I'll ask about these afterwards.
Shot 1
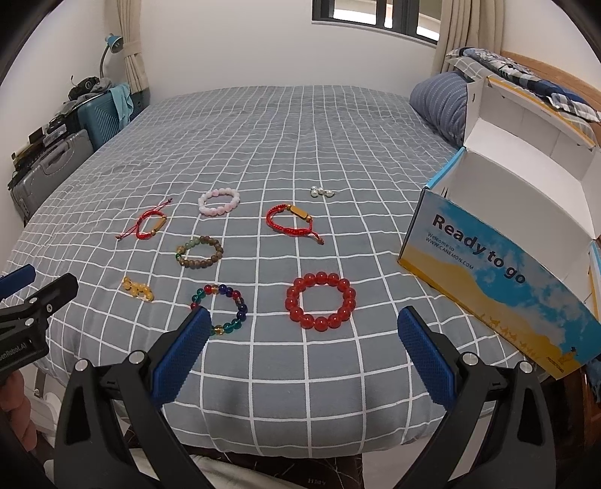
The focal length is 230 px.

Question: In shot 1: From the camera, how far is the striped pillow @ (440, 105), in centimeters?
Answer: Roughly 68.5 cm

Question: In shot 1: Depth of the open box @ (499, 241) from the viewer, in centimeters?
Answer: Roughly 16.5 cm

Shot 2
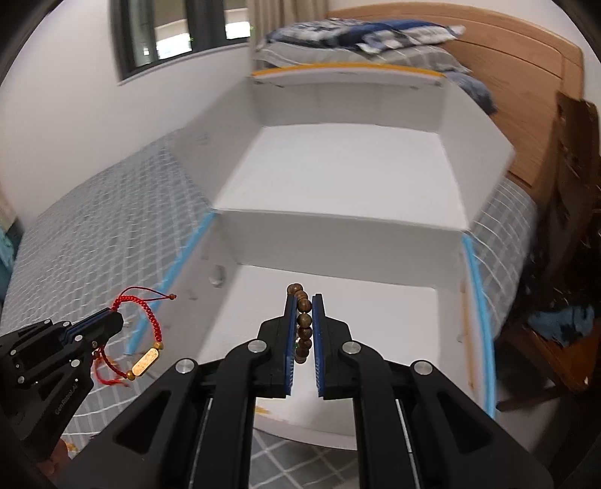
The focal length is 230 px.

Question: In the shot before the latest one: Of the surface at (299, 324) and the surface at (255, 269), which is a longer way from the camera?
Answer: The surface at (255, 269)

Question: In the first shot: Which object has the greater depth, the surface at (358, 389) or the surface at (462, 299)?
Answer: The surface at (462, 299)

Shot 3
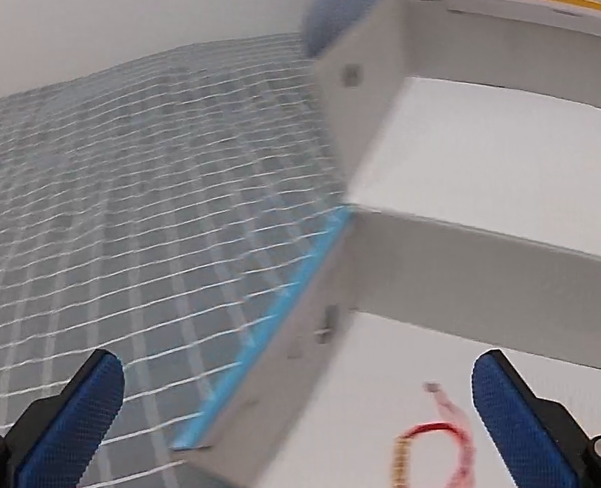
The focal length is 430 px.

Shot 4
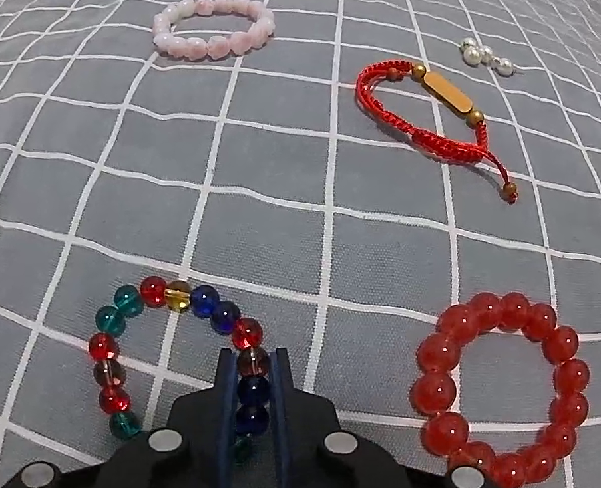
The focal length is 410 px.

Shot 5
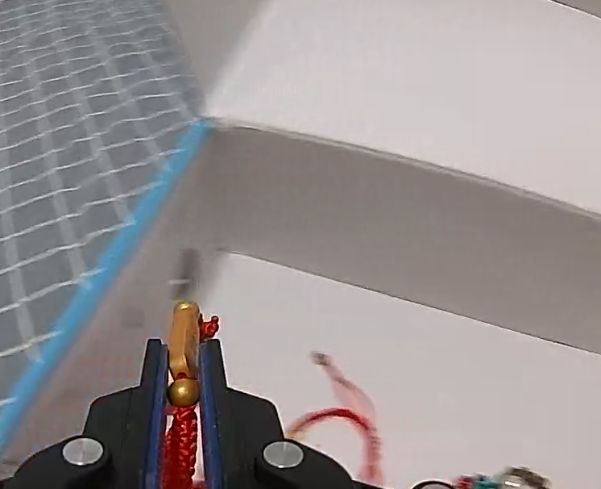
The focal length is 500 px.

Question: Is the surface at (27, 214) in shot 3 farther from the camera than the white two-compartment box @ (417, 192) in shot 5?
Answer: Yes

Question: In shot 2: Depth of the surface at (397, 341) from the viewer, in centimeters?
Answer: Roughly 26.7 cm

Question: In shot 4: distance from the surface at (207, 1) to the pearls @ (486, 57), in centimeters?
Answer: Roughly 17.9 cm

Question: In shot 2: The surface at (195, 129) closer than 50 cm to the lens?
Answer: Yes

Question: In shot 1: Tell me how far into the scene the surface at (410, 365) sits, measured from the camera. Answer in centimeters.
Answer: Roughly 18.3 cm

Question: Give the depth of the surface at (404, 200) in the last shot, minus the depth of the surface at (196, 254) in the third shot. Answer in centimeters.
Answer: -21.5 cm

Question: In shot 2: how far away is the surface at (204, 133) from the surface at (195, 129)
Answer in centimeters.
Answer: Roughly 1.9 cm

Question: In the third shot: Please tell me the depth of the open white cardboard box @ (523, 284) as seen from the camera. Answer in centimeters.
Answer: Roughly 30.6 cm

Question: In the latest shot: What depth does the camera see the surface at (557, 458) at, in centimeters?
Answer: Roughly 27.7 cm

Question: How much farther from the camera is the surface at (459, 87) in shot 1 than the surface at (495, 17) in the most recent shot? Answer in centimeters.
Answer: 25.6 cm

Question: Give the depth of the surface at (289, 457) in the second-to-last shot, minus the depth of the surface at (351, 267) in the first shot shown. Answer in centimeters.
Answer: -20.3 cm

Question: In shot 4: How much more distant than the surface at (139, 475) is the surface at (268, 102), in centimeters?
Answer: Roughly 12.2 cm

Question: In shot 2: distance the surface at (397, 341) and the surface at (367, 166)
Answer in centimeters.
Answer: Roughly 24.0 cm

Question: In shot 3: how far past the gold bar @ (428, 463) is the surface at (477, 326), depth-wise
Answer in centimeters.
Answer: Roughly 7.2 cm

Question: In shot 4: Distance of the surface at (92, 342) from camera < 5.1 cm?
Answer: No

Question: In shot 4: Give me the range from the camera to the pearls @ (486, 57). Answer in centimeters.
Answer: Roughly 22.3 cm

